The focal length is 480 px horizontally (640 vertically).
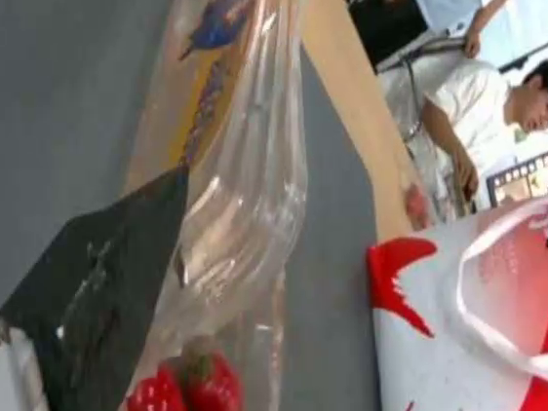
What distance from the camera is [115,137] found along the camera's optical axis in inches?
9.47

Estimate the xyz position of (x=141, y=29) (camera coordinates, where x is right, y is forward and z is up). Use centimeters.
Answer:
(-7.4, 27.8, 7.5)

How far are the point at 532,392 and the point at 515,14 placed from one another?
3185 millimetres

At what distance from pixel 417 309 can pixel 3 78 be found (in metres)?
0.36

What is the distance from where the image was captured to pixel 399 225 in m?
0.73

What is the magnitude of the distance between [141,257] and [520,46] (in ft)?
11.60

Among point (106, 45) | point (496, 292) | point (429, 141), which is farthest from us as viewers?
point (429, 141)

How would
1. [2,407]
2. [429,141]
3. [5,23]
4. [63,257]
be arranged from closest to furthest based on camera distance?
[2,407], [63,257], [5,23], [429,141]

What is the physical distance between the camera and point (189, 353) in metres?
0.23

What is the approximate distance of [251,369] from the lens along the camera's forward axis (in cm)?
24.7

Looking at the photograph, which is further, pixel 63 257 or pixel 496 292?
pixel 496 292

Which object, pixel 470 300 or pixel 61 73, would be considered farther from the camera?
pixel 470 300

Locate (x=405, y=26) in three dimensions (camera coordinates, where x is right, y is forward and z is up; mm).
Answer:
(585, 2048, 600)

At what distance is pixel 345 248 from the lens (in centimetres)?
48.1

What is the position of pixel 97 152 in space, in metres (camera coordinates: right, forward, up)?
(-0.080, 0.228, 0.019)

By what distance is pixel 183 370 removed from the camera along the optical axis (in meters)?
0.22

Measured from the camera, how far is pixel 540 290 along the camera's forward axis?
0.35 meters

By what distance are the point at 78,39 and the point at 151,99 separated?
0.152 ft

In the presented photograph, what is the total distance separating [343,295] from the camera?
445 mm

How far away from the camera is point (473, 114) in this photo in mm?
2177

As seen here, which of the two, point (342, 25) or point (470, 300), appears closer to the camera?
point (470, 300)

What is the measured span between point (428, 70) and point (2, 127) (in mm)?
2309
